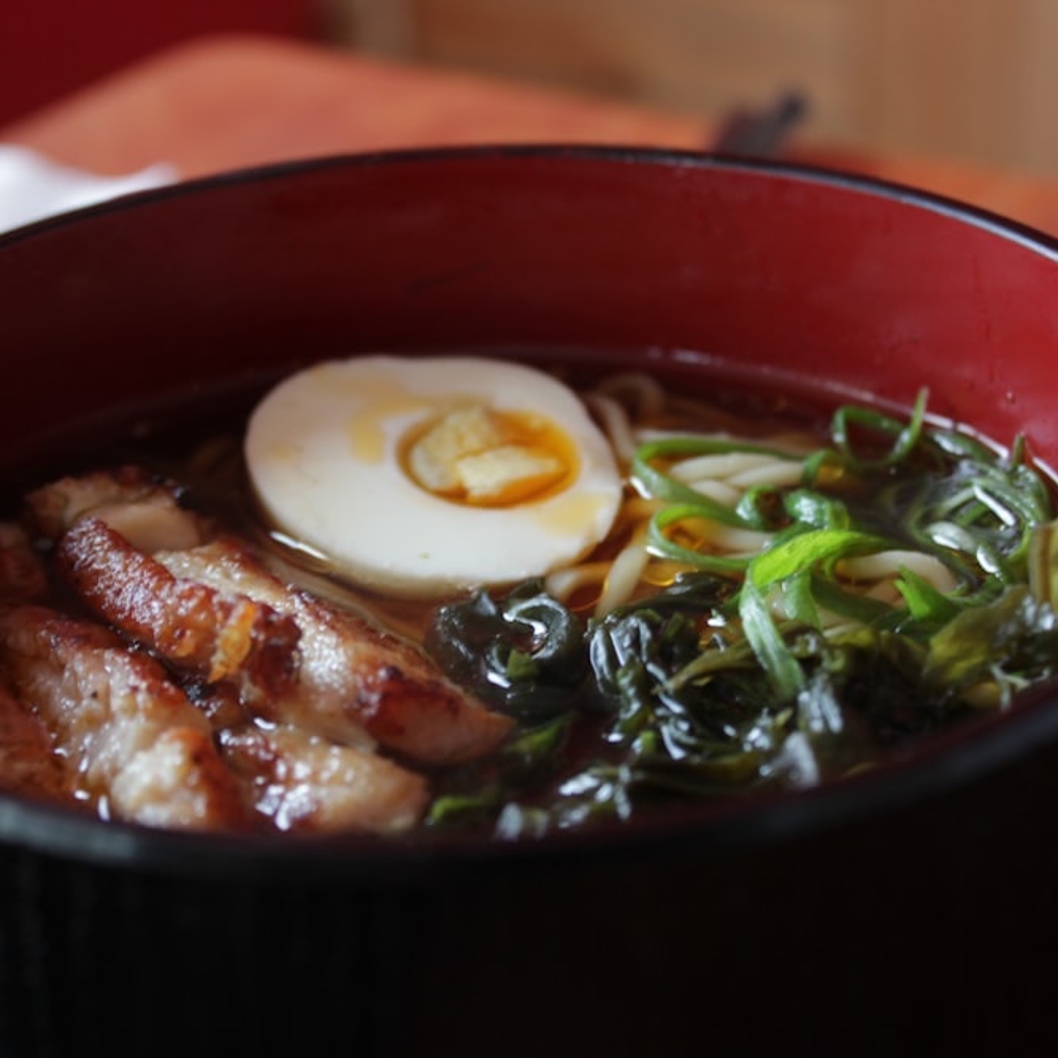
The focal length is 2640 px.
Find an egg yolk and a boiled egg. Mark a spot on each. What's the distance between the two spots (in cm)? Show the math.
Egg yolk: at (487, 456), depth ≈ 37.6 cm
Boiled egg: at (432, 470), depth ≈ 37.8 cm
Gap in the image plane ≈ 0.8 cm
Depth gap = 37.8 − 37.6 = 0.2 cm
Straight-line distance = √(gap in the image plane² + depth gap²) = √(0.8² + 0.2²) = 0.8 cm
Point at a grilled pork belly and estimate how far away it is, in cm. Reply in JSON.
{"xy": [218, 563], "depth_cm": 34.8}
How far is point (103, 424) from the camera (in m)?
0.392
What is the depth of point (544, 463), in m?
0.374
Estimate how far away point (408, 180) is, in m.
0.386
